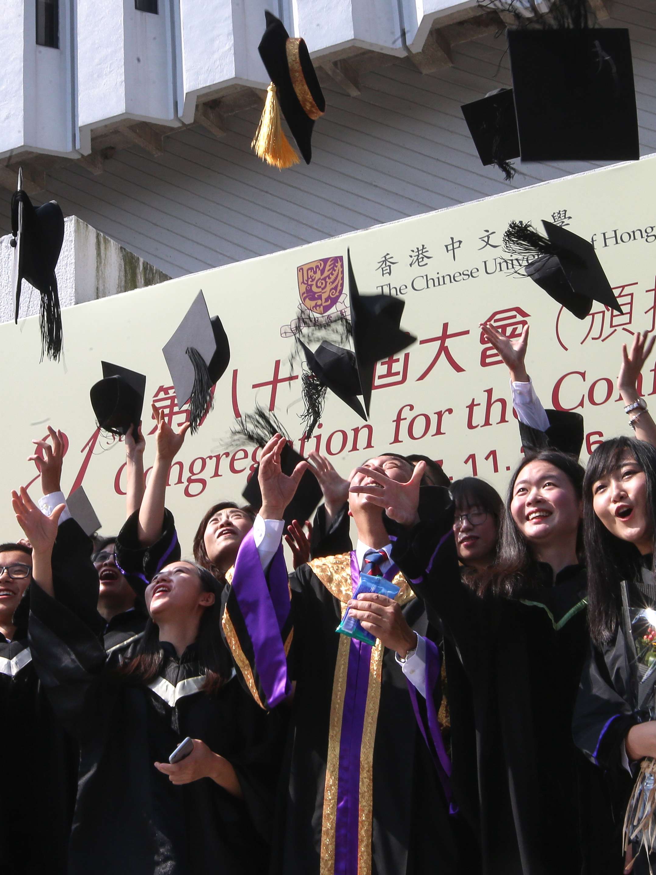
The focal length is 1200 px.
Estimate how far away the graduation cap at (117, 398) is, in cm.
433.2
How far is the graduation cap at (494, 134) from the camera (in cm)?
390.0
